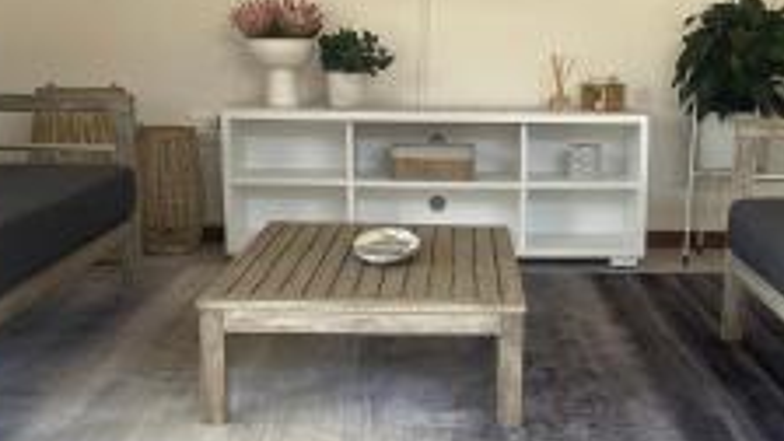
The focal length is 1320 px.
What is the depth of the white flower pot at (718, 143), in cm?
501.2
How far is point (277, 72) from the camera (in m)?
4.88
